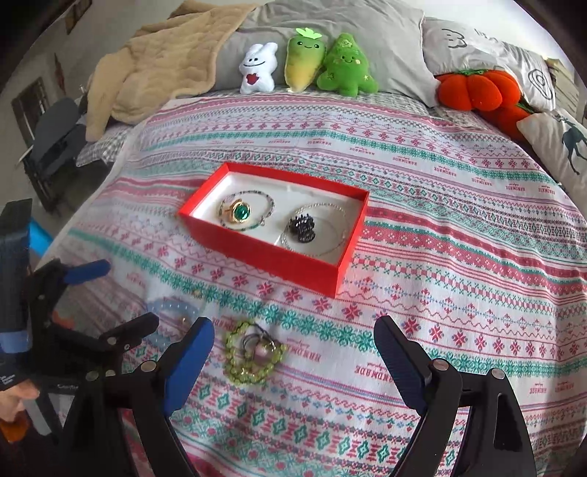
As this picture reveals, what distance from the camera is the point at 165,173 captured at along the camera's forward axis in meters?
0.350

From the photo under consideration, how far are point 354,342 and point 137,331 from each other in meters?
0.171

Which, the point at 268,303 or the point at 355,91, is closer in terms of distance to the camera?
the point at 268,303

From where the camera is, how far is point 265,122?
1.265 ft

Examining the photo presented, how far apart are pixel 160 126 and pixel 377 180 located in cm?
58.7

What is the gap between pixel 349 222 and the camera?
0.664 feet

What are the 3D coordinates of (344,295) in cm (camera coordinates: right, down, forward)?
(4.7, 3.6, 20.8)

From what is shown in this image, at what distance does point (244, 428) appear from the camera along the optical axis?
13.9cm

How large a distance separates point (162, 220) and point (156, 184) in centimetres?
11.3

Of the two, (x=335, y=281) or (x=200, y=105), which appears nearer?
(x=335, y=281)

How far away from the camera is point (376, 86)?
17.98 inches

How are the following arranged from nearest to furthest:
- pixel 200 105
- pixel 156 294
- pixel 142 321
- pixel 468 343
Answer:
pixel 142 321 < pixel 468 343 < pixel 156 294 < pixel 200 105

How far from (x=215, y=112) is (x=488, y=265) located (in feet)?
1.926

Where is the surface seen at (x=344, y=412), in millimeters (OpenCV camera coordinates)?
(40, 123, 146)

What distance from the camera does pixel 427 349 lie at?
0.163m

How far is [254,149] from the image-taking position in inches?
13.16

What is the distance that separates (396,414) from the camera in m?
0.138
